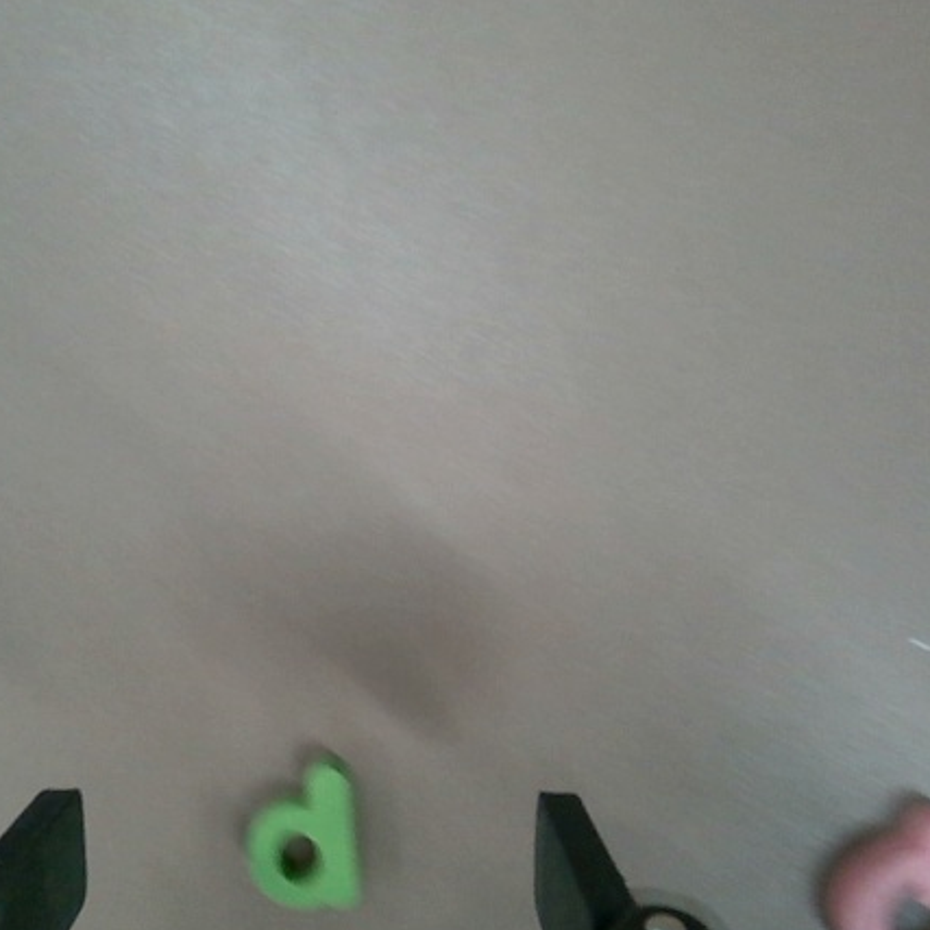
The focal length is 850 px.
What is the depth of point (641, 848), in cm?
18.8
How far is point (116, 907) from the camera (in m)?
0.21
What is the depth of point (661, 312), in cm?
17.9
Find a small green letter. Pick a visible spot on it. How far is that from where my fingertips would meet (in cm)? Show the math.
Where the fingertips would meet: pixel (308, 847), depth ≈ 16.4 cm
Small green letter: pixel (303, 857), depth ≈ 19.8 cm
Forward = object depth - fingertip depth = 19.8 - 16.4 = 3.4 cm
Right of the fingertips ≈ -0.3 cm
Down from the fingertips ≈ 1.5 cm
Straight-line distance = √(forward² + right² + down²) = √(3.4² + (-0.3)² + 1.5²) = 3.7 cm
